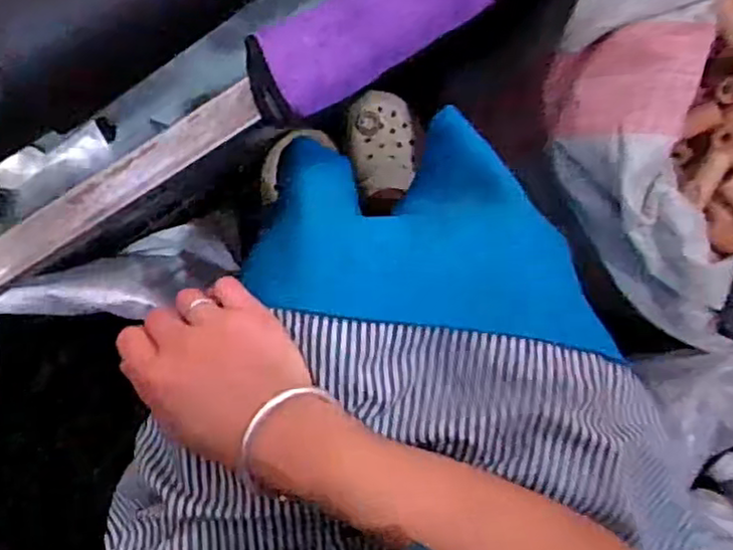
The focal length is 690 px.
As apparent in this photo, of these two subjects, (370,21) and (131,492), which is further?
(370,21)

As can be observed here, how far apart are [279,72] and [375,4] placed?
0.086m

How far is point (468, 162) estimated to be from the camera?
0.526m

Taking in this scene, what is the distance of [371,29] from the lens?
502mm

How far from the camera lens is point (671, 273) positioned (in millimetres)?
583

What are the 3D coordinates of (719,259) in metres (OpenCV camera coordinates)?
(0.294, -0.012, 0.585)

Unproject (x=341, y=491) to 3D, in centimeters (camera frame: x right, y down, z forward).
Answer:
(-1.4, 12.1, 38.5)

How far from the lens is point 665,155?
54.7 cm

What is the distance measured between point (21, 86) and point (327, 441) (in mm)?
349

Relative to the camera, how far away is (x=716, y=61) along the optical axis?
2.013 ft

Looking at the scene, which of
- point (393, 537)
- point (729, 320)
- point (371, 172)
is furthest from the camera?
point (371, 172)

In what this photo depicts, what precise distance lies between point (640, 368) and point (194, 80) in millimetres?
554

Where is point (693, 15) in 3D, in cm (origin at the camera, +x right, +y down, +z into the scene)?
(24.4, -19.4, 52.5)

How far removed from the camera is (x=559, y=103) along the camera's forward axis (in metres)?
0.602

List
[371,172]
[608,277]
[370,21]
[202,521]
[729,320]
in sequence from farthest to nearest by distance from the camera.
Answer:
[371,172] > [608,277] > [729,320] > [370,21] > [202,521]

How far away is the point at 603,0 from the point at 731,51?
138 millimetres

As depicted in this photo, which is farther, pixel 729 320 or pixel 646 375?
pixel 646 375

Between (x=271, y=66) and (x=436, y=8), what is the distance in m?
0.129

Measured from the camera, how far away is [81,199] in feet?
1.668

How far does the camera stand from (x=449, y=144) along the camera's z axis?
1.812 ft

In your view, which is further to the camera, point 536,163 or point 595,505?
point 536,163

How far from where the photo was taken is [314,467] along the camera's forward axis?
1.276 ft

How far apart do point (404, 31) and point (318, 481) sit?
323 mm
